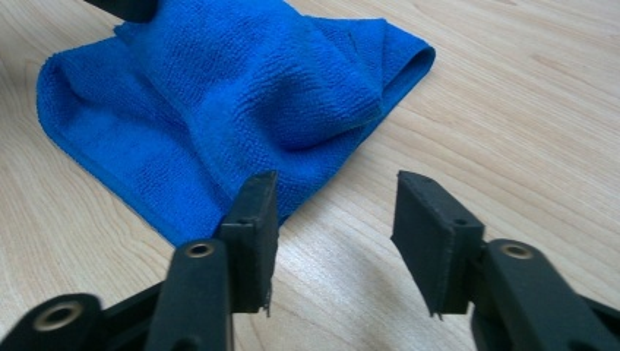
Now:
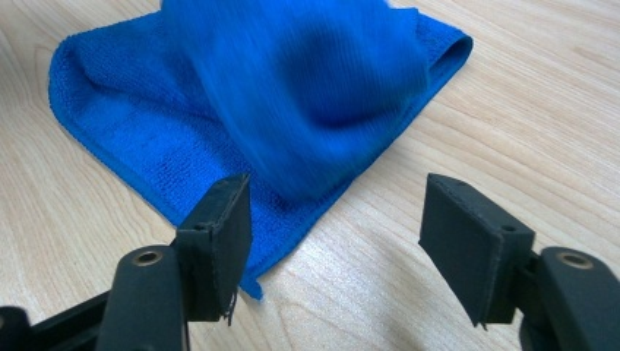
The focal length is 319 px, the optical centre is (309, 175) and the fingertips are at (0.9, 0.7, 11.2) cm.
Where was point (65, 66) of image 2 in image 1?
[51, 82]
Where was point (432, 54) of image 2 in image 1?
[395, 65]
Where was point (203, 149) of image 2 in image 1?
[181, 155]
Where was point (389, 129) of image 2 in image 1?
[352, 142]
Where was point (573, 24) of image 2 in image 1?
[533, 32]
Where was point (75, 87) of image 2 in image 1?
[61, 101]
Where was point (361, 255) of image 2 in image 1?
[332, 255]
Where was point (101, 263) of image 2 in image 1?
[83, 263]
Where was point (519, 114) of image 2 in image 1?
[478, 118]
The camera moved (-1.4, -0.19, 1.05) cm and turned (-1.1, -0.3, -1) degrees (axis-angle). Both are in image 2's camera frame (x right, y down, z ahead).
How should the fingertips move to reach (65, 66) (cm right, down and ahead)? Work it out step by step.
In image 1: (51, 82)
Lens distortion: small, but the shift is too small to rely on once the turn is undone
Depth by eye ≈ 16.7 cm
Right of the camera ≈ -12.9 cm
Down from the camera ≈ -5.8 cm
From the fingertips = (right, down, depth) - fingertips = (-12.9, -5.8, 16.7) - (0.9, 0.7, 11.2) = (-13.8, -6.5, 5.5) cm
Would the fingertips close on that exact spot? no
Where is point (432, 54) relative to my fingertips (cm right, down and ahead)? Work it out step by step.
In image 1: (395, 65)
Lens distortion: small
With the camera's turn undone = (395, 65) rotated by (1.1, 0.3, 1) degrees = (399, 59)
Disparity in x = 399 - 432 = -33 px
Pixels from centre = 399 - 309 = 90 px
Depth = (focal length · move right - pixels from centre · move ahead) / disparity = (319 · (-1.4) - 90 · 1.05) / (-33) = (-446.6 - 94.5) / (-33) = -541.1 / (-33) = 16.4 cm
Right of the camera = (x - centre x) · depth / focal length = (432 - 309) · 16.4 / 319 = 6.3 cm
Down from the camera = (y - centre y) · depth / focal length = (54 - 175) · 16.4 / 319 = -6.2 cm
From the fingertips = (right, down, depth) - fingertips = (6.3, -6.2, 16.4) - (0.9, 0.7, 11.2) = (5.4, -6.9, 5.2) cm
Would the fingertips close on that exact spot? no
